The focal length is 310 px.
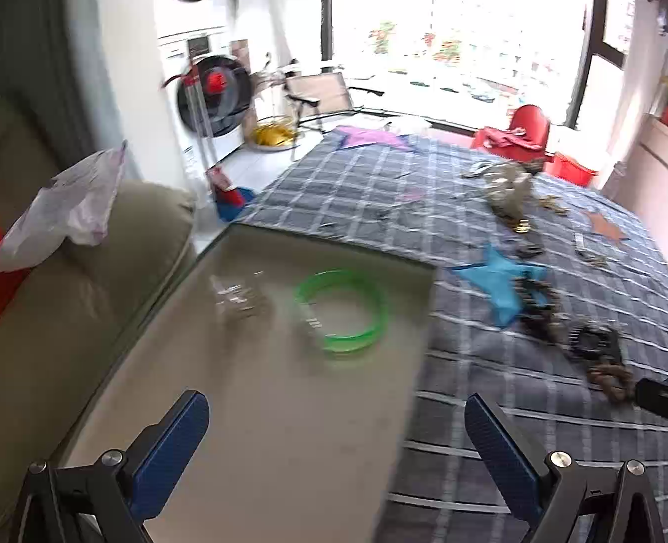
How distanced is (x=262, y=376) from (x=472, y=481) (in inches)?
6.71

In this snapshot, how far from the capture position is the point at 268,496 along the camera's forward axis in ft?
0.497

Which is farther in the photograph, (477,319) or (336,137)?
(336,137)

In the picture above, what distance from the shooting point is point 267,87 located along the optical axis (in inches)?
61.96

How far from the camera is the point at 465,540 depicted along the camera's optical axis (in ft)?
0.413

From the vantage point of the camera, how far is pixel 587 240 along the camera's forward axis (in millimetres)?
358

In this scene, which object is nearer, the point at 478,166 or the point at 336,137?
the point at 478,166

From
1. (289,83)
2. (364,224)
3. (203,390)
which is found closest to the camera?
(203,390)

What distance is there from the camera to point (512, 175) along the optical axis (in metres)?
0.389

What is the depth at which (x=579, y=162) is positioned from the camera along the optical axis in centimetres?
135.4

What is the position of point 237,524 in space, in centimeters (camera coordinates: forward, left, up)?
(13.6, 6.2, -15.5)

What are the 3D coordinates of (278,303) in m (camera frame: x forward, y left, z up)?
(0.263, 0.048, -0.028)

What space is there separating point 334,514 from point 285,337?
0.459 feet

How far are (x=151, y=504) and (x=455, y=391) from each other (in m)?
0.211

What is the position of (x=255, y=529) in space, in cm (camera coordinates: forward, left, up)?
(13.5, 5.0, -15.6)

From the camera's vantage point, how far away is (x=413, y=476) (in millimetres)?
164

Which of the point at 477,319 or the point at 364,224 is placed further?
the point at 364,224

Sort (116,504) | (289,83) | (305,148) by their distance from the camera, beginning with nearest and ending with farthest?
1. (116,504)
2. (289,83)
3. (305,148)

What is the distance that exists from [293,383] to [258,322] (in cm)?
6.4

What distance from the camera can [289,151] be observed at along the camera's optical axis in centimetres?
186.8

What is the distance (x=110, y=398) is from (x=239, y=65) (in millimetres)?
1814

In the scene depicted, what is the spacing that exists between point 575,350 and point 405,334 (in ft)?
0.563

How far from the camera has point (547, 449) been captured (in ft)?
0.538
